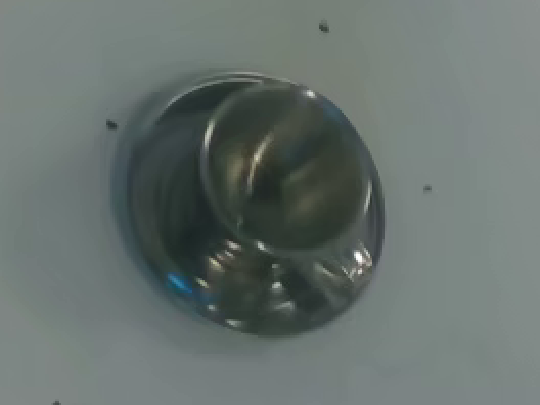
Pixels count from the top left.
> distance from camera to pixel x=536, y=156?
1. 313 millimeters
2. 495 millimeters
2
> From where this photo was taken, how far away is pixel x=215, y=48?
1. 223 millimeters
2. 320 millimeters
3. 460 millimeters
3
> How far does pixel x=391, y=266 lie from the point of view of this shot?
1. 992 millimeters
2. 460 millimeters
2
> distance camera pixel x=111, y=299
1. 623 millimeters
2. 420 millimeters
3. 924 millimeters
2
